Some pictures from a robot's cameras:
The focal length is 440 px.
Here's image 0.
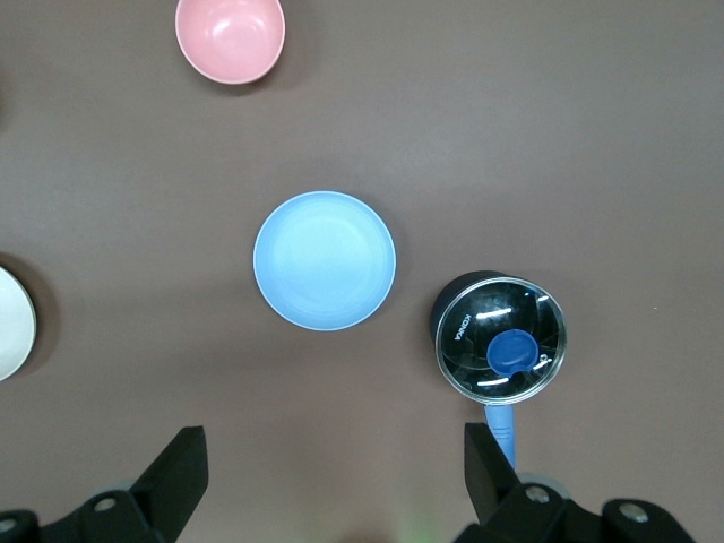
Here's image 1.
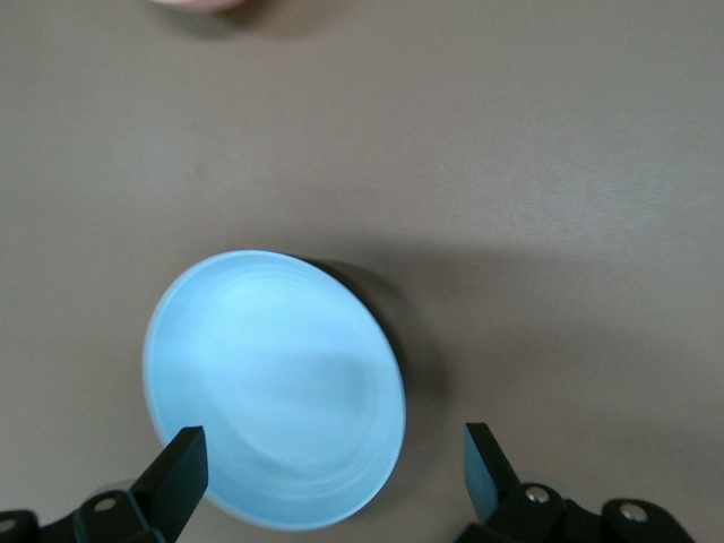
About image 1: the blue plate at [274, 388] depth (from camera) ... 323 millimetres
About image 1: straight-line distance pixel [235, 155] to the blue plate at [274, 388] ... 174 millimetres
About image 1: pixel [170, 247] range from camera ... 345 millimetres
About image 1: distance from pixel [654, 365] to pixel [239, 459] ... 286 millimetres
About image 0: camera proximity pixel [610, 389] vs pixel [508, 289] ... pixel [508, 289]
